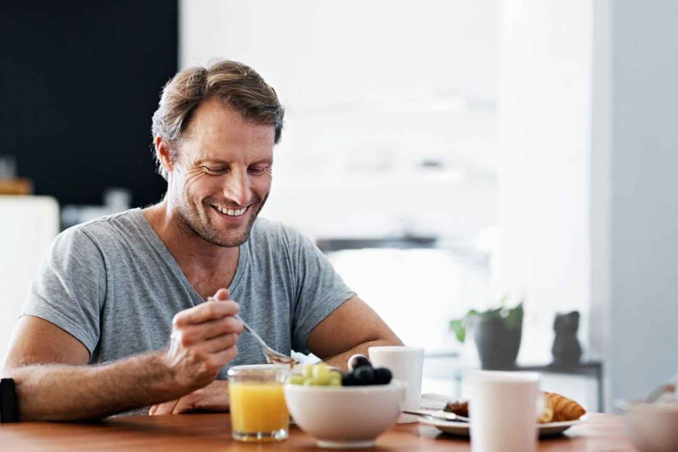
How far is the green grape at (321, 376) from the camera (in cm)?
201.0
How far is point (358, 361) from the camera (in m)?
2.082
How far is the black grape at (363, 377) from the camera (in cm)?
201.2
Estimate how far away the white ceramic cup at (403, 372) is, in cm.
224.0
